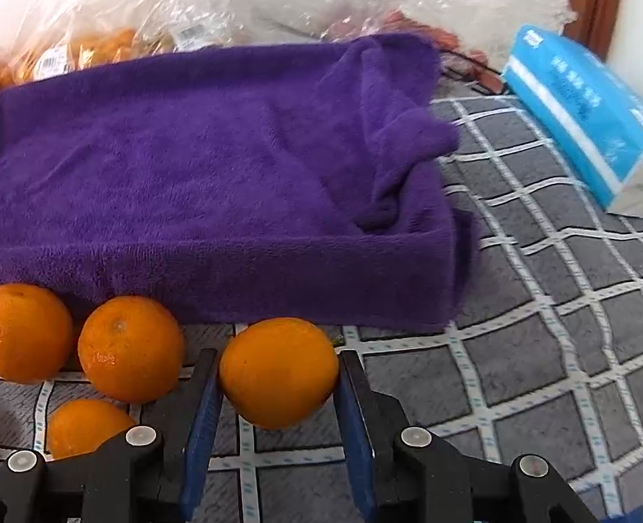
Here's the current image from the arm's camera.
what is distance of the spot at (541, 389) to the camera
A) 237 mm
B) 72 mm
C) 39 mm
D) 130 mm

D

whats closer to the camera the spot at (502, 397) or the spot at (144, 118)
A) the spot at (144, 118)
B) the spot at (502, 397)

B

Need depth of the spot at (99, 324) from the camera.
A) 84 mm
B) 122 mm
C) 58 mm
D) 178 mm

B

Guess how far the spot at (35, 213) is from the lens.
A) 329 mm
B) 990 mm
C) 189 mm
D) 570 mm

C

